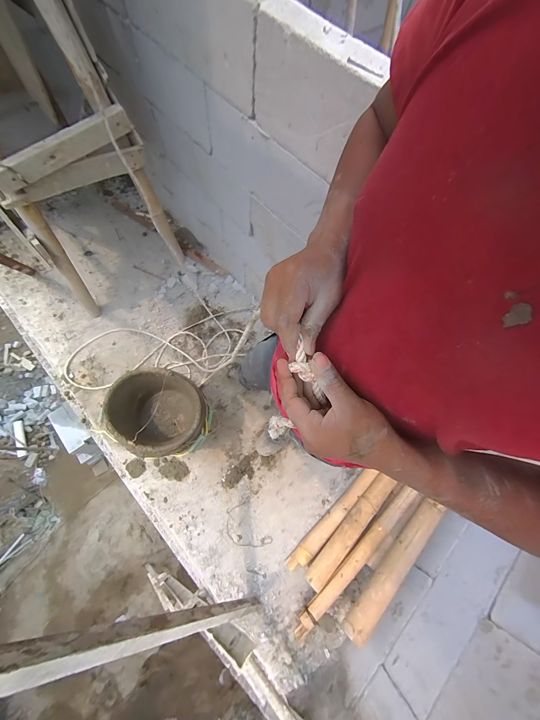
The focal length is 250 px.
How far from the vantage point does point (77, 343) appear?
136.9 centimetres

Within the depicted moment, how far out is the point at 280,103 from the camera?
1.996 ft

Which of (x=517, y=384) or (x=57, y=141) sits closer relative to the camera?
(x=517, y=384)

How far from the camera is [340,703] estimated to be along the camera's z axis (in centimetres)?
81.9

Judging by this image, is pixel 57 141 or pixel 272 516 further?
pixel 272 516

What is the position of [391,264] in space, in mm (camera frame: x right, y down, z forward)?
(87, -68, 182)

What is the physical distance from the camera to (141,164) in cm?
100.5

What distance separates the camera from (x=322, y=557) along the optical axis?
100.8 cm

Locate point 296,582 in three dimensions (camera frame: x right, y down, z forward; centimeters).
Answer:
(11.1, 93.5, 107.1)

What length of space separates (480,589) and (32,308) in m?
2.309

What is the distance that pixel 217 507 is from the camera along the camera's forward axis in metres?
1.127

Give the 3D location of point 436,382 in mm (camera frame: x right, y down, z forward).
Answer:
(111, 15, 171)

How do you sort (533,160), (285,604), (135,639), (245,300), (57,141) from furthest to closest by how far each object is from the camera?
(245,300) > (285,604) > (57,141) > (135,639) > (533,160)

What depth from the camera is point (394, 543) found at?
1.015 meters

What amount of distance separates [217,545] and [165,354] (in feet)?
3.030

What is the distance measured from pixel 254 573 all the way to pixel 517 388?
50.54 inches

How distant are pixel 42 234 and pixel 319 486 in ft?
5.035

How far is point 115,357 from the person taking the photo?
4.424 ft

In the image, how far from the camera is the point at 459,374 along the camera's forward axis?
15.5 cm

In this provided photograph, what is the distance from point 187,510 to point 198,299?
3.540 ft

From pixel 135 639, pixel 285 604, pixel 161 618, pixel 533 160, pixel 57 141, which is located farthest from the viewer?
pixel 285 604

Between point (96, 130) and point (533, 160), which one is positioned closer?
point (533, 160)

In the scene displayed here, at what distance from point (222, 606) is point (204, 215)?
1.597 m
